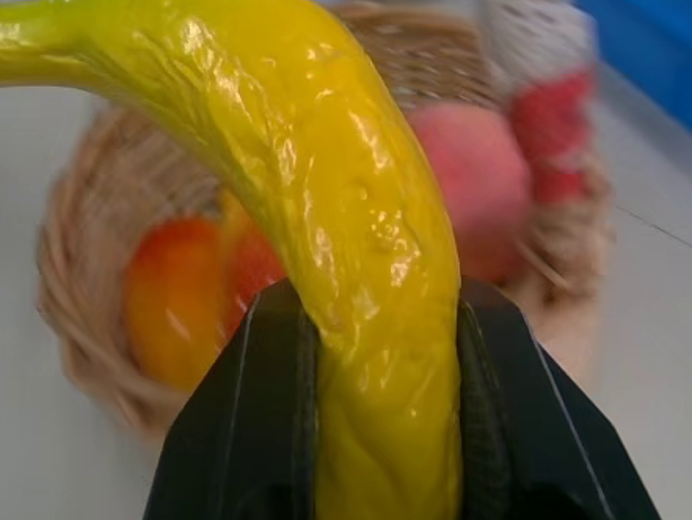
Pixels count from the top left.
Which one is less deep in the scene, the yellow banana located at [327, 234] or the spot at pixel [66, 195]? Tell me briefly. Going with the yellow banana located at [327, 234].
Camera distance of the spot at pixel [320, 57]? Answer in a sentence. I'd say 3.3 in.
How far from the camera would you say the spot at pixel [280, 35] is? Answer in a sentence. It's roughly 3.3 in from the lens.
